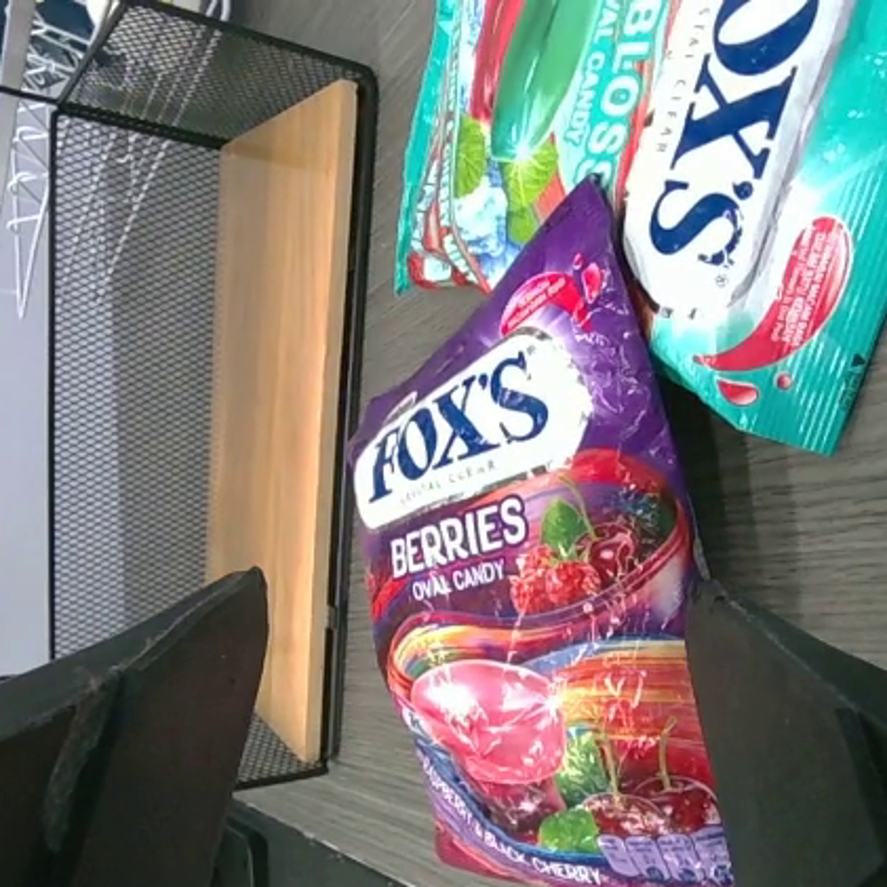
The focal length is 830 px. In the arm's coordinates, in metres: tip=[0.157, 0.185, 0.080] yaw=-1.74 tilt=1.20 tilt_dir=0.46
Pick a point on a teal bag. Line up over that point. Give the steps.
Teal bag: at (803, 114)
Going straight down, the gripper lands at: (645, 588)
Error right in the picture ~ 0.029 m
Error up in the picture ~ 0.091 m
Picture right, in the arm's axes = (cos(yaw), sin(yaw)) = (cos(-1.74), sin(-1.74)) = (-0.168, -0.986)
Picture up, in the arm's axes = (-sin(yaw), cos(yaw)) = (0.986, -0.168)
Move = error right * picture right + error up * picture up = 0.029 * (-0.168, -0.986) + 0.091 * (0.986, -0.168) = (0.085, -0.044) m
Target = tip + move = (0.157, 0.185) + (0.085, -0.044) = (0.242, 0.141) m
Distance to move = sqrt(0.085**2 + (-0.044)**2) = 0.096 m
Lined up before the move (within 0.02 m)? 0.096 >= 0.02, so no
